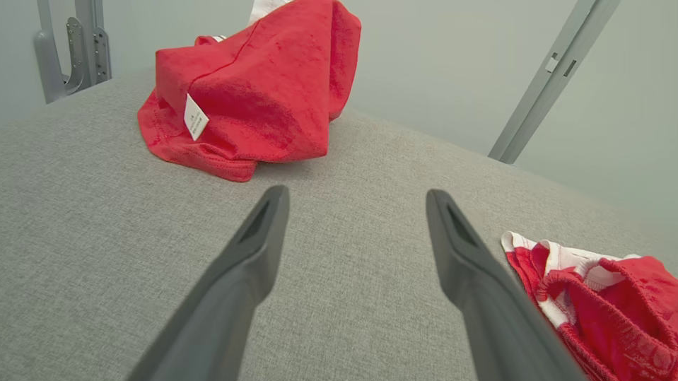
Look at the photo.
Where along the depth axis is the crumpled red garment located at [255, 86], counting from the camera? 263 millimetres
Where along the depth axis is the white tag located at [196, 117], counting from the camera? 264 millimetres
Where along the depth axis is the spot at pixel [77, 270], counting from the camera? 190 millimetres
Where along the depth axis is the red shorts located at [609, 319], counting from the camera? 212 millimetres
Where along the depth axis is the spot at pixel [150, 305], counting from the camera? 187 millimetres
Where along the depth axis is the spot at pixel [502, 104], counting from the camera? 683 millimetres
